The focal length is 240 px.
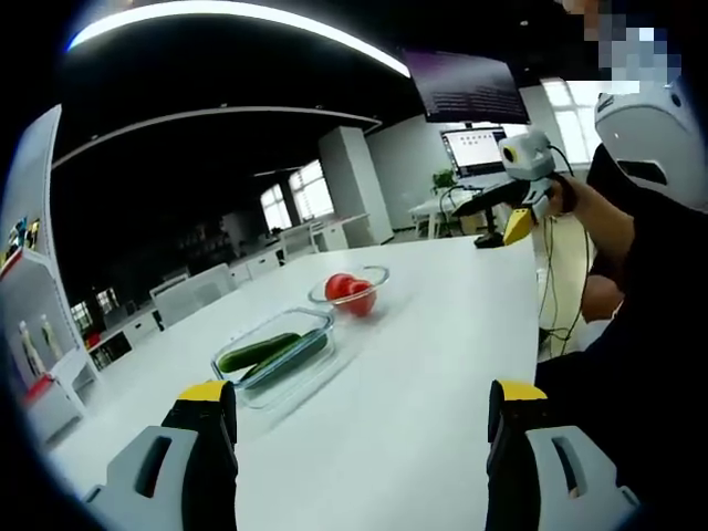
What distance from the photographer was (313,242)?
2995 millimetres

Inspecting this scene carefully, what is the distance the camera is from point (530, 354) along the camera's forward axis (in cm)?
21.1

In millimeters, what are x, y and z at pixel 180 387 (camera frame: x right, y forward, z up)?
(-373, 327, -244)

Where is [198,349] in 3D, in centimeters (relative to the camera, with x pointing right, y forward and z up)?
(-44.4, 49.7, -21.7)

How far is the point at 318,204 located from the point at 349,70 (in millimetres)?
3103

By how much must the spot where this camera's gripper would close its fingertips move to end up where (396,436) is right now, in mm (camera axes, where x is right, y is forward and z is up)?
(36, 57, -110)

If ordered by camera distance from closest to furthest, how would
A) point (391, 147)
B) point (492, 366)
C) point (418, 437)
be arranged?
point (418, 437)
point (492, 366)
point (391, 147)

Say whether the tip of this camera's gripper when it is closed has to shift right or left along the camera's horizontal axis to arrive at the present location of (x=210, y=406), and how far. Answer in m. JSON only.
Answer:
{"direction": "left", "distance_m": 0.060}

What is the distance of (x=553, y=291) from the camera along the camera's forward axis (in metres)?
1.428

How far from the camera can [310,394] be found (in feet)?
0.893

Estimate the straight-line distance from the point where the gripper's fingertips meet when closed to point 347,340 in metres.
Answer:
0.266

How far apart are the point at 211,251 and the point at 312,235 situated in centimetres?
184.8

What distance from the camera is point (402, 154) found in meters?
4.538

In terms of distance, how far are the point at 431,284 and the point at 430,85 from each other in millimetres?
731

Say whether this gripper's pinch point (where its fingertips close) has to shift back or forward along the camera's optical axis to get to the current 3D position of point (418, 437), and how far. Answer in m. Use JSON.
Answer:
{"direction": "forward", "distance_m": 0.048}

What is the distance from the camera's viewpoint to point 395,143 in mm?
4518

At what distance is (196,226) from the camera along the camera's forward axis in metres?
3.088

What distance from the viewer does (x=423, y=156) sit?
429.8 centimetres

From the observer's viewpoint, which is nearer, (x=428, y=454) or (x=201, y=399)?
(x=201, y=399)

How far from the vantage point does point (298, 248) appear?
2.840 meters

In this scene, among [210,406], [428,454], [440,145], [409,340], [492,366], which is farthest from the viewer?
[440,145]

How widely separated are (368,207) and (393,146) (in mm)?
1586

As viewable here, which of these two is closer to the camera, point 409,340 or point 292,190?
point 409,340

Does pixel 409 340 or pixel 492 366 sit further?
pixel 409 340

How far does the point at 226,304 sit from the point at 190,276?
2.899 m

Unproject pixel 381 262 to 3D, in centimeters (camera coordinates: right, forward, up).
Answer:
(6.3, 76.8, 2.2)

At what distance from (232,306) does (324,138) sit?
14.533ft
